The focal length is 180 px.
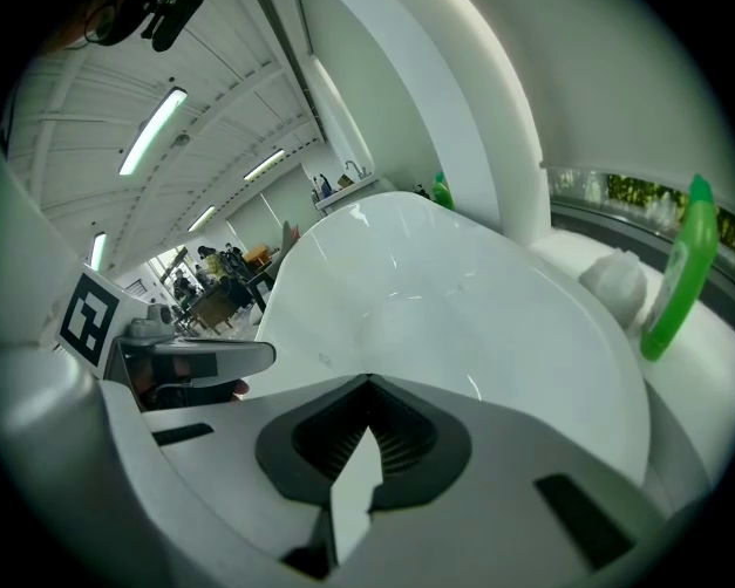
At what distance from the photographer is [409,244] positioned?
0.814m

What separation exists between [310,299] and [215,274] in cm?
284.1

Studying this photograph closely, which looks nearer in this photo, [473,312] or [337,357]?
[473,312]

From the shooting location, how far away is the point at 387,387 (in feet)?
0.286

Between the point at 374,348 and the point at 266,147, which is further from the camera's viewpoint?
the point at 266,147

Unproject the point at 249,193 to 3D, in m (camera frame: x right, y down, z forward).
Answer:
(-2.896, -2.447, 3.518)

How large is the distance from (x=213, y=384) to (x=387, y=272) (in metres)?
0.884

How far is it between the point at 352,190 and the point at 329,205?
18.5cm

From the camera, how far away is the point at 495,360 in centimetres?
40.2

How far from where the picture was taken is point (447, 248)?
1.668ft

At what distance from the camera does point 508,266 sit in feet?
0.865

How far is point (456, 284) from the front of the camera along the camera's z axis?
523mm

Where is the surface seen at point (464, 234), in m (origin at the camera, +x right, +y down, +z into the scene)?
(0.233, -0.141, 0.382)

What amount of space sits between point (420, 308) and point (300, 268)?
1.922 feet

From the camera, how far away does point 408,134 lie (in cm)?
71.9

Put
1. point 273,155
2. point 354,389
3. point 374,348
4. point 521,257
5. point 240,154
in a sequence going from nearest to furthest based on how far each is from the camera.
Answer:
point 354,389 → point 521,257 → point 374,348 → point 240,154 → point 273,155

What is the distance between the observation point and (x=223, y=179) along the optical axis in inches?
108.68

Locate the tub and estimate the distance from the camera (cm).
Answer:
(460,322), 57.9 cm
